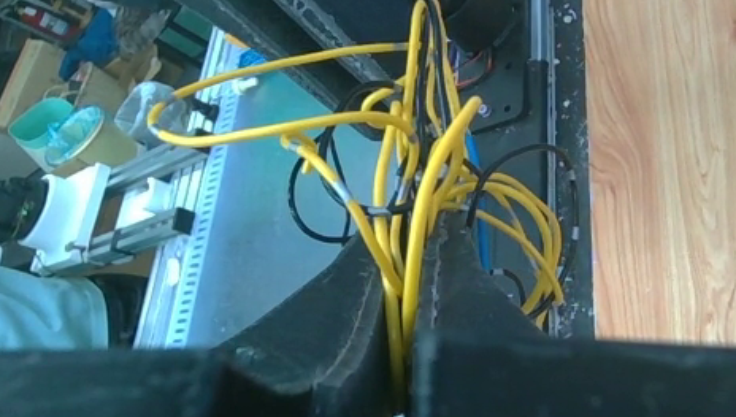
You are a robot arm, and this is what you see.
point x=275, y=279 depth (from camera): 700 mm
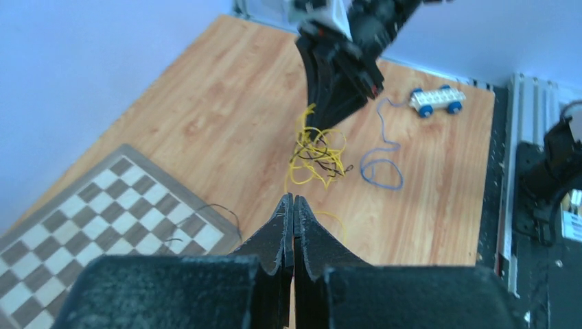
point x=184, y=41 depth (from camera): 696 mm
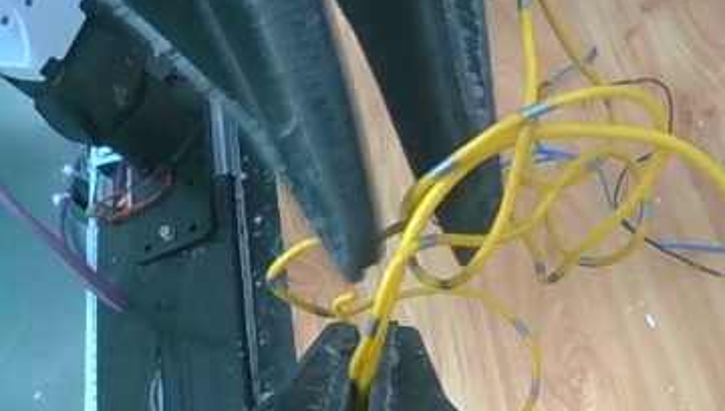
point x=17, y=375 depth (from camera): 644 mm
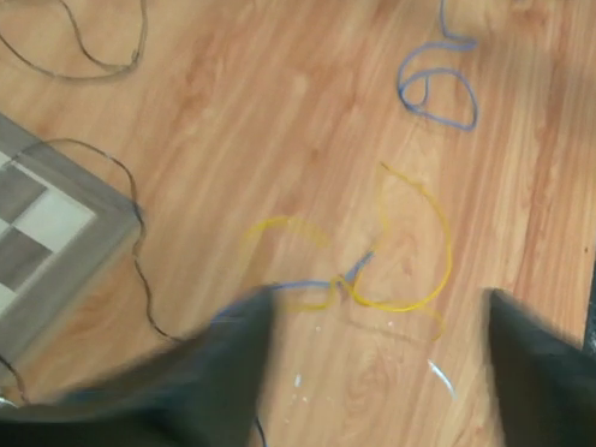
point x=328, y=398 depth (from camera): 355 mm
